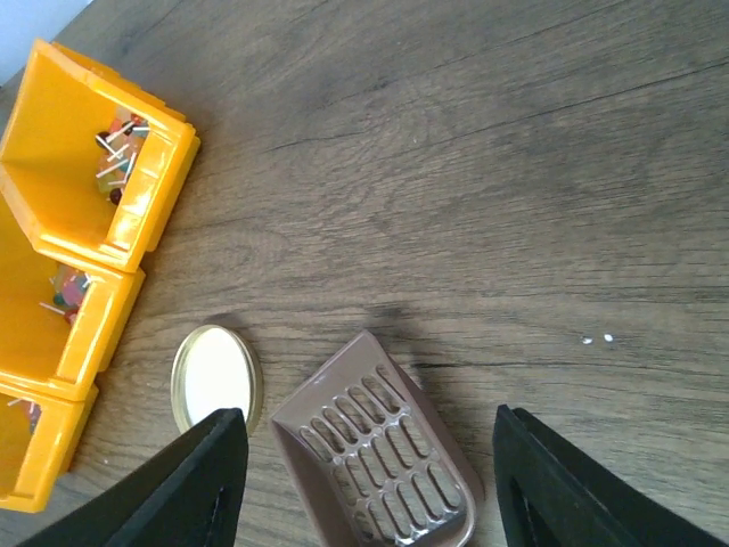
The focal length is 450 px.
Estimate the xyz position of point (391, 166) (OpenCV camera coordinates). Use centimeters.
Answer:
(1.6, -5.8, 24.3)

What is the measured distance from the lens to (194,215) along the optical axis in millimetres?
343

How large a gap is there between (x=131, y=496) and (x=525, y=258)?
0.176m

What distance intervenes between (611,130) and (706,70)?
3.6 centimetres

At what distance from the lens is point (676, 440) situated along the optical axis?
0.522 feet

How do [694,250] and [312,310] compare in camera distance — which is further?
[312,310]

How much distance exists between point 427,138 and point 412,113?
0.018 m

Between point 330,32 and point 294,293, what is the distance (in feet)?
0.545

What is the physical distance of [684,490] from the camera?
15.7cm

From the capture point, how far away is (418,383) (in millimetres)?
220

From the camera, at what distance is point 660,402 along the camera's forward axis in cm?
16.3

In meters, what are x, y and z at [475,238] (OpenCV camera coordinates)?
(0.054, -0.016, 0.211)

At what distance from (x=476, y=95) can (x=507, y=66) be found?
1.8cm

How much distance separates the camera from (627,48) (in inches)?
7.13

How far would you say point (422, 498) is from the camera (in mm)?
212

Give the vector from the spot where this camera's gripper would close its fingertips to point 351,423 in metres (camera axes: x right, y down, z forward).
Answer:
(-0.007, 0.044, 0.137)

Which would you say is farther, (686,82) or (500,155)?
(500,155)

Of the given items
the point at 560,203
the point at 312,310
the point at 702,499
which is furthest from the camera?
the point at 312,310

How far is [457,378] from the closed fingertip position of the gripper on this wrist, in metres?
0.122

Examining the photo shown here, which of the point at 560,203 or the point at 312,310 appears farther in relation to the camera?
the point at 312,310

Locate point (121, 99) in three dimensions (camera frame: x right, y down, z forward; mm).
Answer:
(-163, -117, 298)

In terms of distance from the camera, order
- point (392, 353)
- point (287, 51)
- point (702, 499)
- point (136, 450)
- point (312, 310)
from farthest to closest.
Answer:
point (136, 450) > point (287, 51) > point (312, 310) > point (392, 353) > point (702, 499)

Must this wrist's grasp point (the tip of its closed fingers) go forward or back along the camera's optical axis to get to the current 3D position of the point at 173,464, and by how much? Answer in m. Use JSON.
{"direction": "back", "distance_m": 0.029}

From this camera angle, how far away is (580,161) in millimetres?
187

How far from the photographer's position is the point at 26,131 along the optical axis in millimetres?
382

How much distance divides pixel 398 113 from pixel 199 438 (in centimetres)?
21.0

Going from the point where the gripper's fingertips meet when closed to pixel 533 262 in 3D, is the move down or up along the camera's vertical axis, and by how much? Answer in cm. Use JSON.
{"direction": "up", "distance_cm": 3.9}
